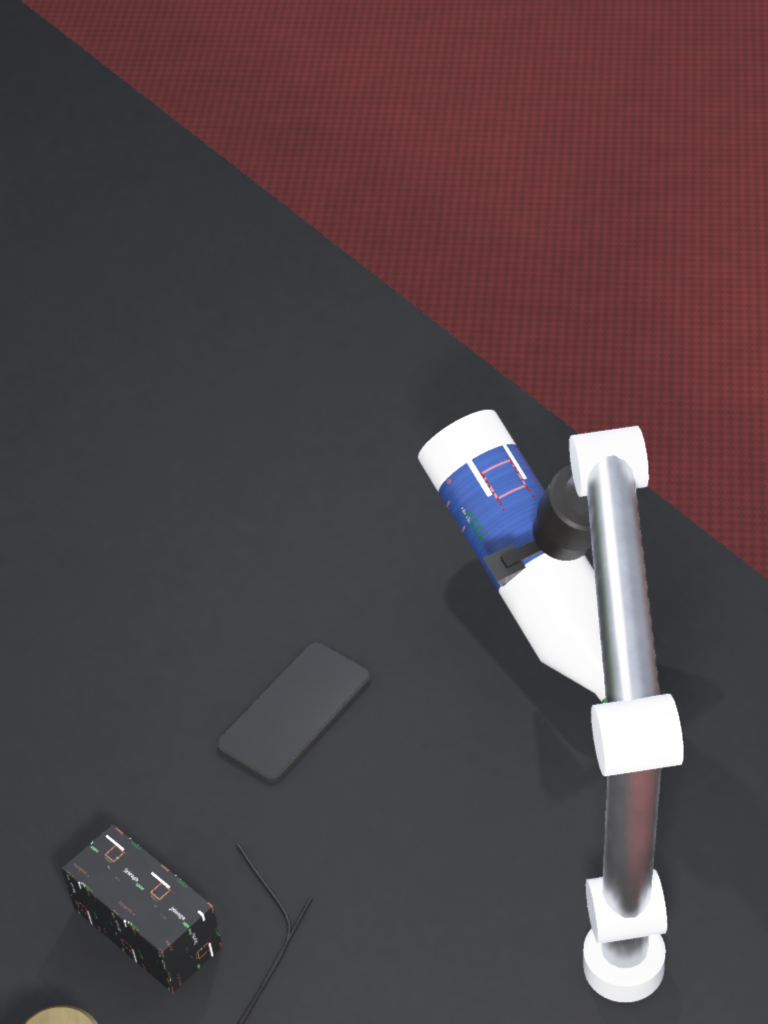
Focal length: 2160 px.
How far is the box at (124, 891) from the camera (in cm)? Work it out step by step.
Real span: about 14.7 cm
Endpoints: (80, 853), (206, 961)
Apparent span = sqrt((206 - 80)^2 + (961 - 853)^2) = 166 px
Distance from the camera = focal length * real span / apparent span = 2160 * 14.7 / 166 = 191.3 cm
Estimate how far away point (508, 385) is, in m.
2.375
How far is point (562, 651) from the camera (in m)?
2.009
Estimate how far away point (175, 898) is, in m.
1.879
